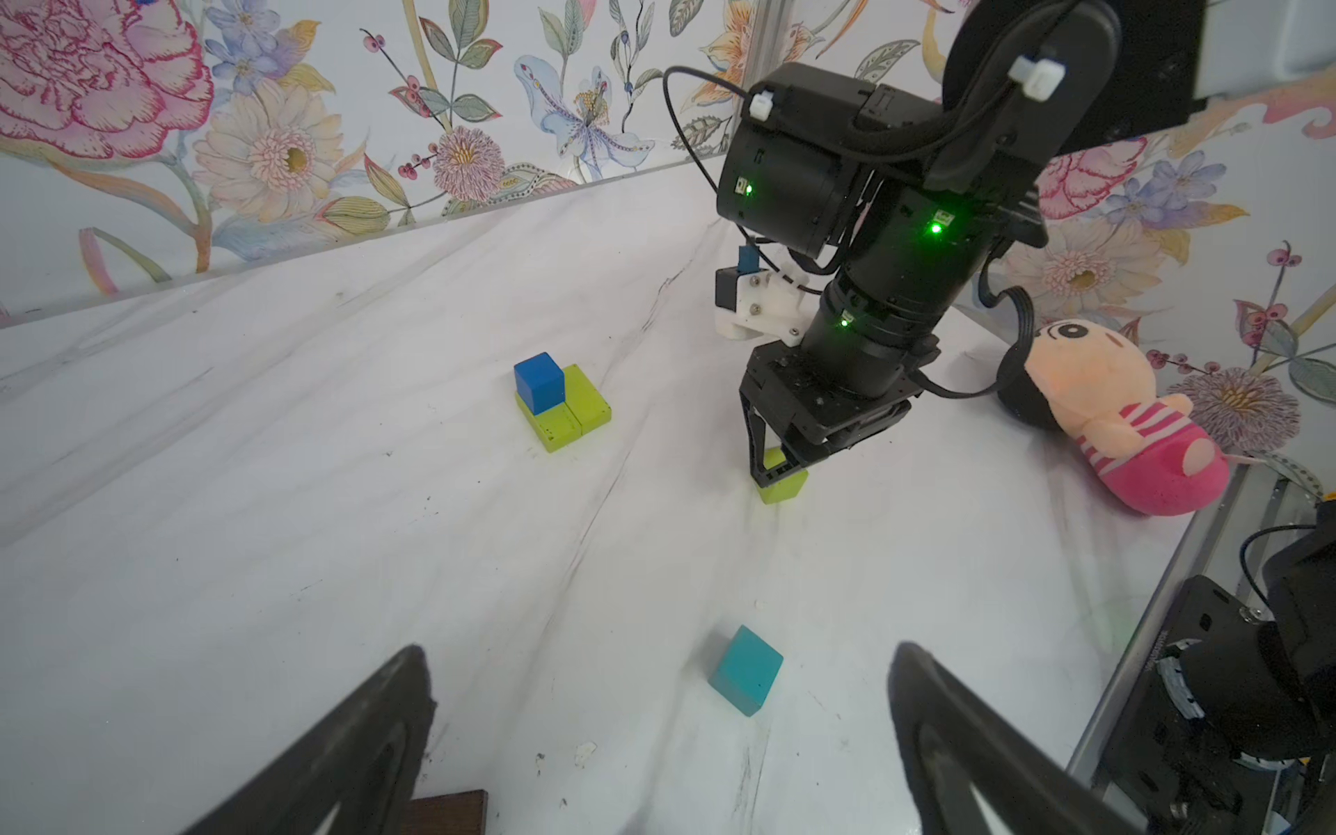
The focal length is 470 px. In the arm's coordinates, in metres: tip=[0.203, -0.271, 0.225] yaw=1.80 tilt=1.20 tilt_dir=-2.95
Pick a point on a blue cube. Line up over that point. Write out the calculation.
Blue cube: at (540, 380)
Going straight down, the gripper lands at: (609, 790)
Error right in the image ≈ -0.072 m
Error up in the image ≈ 0.237 m
Image right, in the arm's axes = (cos(yaw), sin(yaw)) = (cos(1.80), sin(1.80)) = (-0.227, 0.974)
Image up, in the arm's axes = (-sin(yaw), cos(yaw)) = (-0.974, -0.227)
Move = error right × image right + error up × image up = -0.072 × (-0.227, 0.974) + 0.237 × (-0.974, -0.227) = (-0.214, -0.124) m
New position = tip + move = (0.203, -0.271) + (-0.214, -0.124) = (-0.011, -0.395) m
Length of the move = √((-0.214)² + (-0.124)²) = 0.247 m
Lined up before the move (within 0.02 m)? 0.247 ≥ 0.02, so no
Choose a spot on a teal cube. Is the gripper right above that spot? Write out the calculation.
Teal cube: at (749, 668)
Going straight down, the gripper lands at: (609, 790)
Error right in the image ≈ 0.076 m
Error up in the image ≈ 0.051 m
Image right, in the arm's axes = (cos(yaw), sin(yaw)) = (cos(1.80), sin(1.80)) = (-0.227, 0.974)
Image up, in the arm's axes = (-sin(yaw), cos(yaw)) = (-0.974, -0.227)
Move = error right × image right + error up × image up = 0.076 × (-0.227, 0.974) + 0.051 × (-0.974, -0.227) = (-0.067, 0.062) m
New position = tip + move = (0.203, -0.271) + (-0.067, 0.062) = (0.136, -0.209) m
Length of the move = √((-0.067)² + 0.062²) = 0.091 m
Lined up (within 0.02 m)? 0.091 ≥ 0.02, so no
